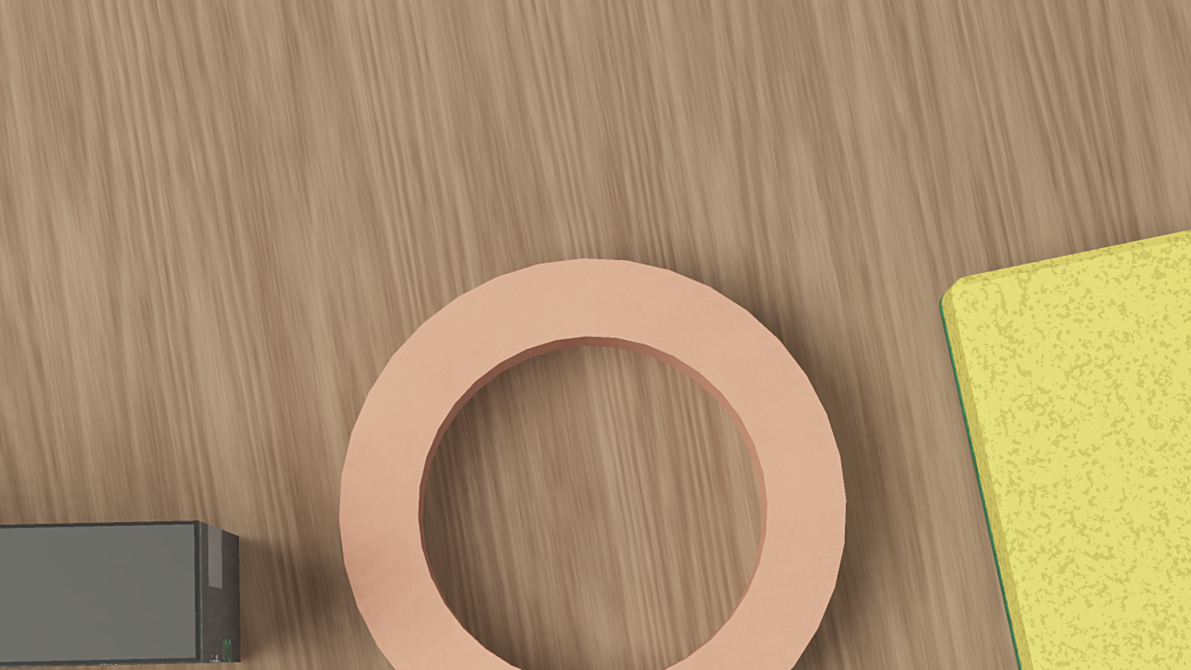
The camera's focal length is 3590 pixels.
> How much distance lies between the surface at [409, 563] and the surface at [1108, 413], point to point, in m?
around 0.155 m
> More than 0.4 m between the camera and the surface at [1108, 413]?
yes
> Estimate depth: the surface at [460, 3]. (Unit: m)
around 0.814 m
> Has the surface at [409, 563] got more than 2 m of space between it and the camera?
no
> camera to the surface at [1028, 1] distance pls
(Unit: m)
around 0.815 m
